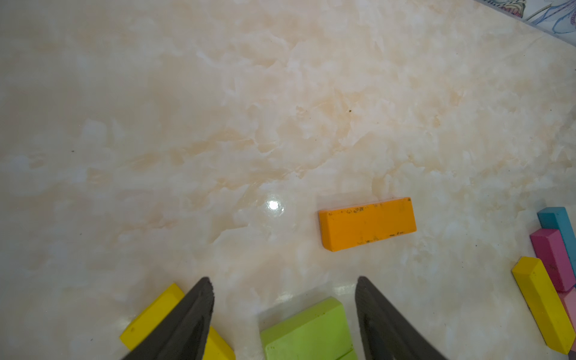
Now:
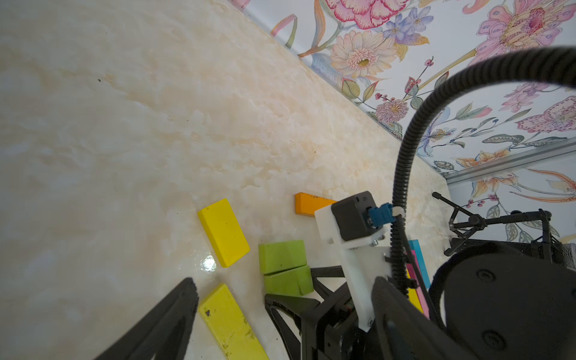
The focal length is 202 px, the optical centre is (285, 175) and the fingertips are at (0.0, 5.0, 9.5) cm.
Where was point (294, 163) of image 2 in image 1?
[310, 151]
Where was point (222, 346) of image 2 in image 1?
out of view
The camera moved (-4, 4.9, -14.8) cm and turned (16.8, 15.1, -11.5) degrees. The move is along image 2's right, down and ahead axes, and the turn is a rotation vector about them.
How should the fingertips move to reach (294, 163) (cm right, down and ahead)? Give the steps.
Match in image 1: (310, 151)
Lens distortion: small
With the camera's turn undone = (310, 151) rotated by (-16.8, -15.1, 11.5) degrees = (255, 211)
Disparity in y = 211 - 163 = 48 px
Pixels from centre = 211 - 175 = 36 px
Depth = (focal length * move down - pixels from centre * move ahead) / disparity = (202 * 4.9 - 36 * (-14.8)) / 48 = (989.8 - (-532.8)) / 48 = 1522.6 / 48 = 31.7 cm
Right of the camera ~ 1.4 cm
Down from the camera ~ -1.7 cm
From the fingertips = (right, down, depth) - fingertips = (1.4, -1.7, 31.7) - (0.0, 5.0, 9.5) = (1.4, -6.7, 22.2) cm
Is that point where the fingertips would close? no
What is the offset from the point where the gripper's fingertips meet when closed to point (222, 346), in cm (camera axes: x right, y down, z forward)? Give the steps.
Match in image 1: out of view, so can't triangulate
Estimated depth ~ 17.7 cm
Right of the camera ~ -5.5 cm
Down from the camera ~ 14.1 cm
From the fingertips = (right, down, depth) - fingertips = (-5.5, 14.1, 17.7) - (0.0, 5.0, 9.5) = (-5.5, 9.1, 8.2) cm
Is that point where the fingertips would close? no
